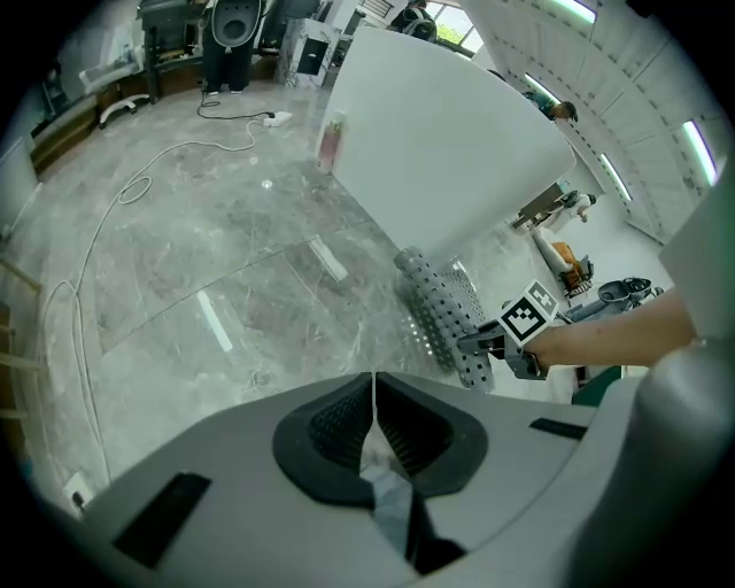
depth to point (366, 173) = 21.7 inches
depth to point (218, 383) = 10.8 inches
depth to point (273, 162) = 21.7 inches
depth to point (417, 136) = 14.6 inches
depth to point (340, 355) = 16.1 inches
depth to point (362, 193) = 24.0 inches
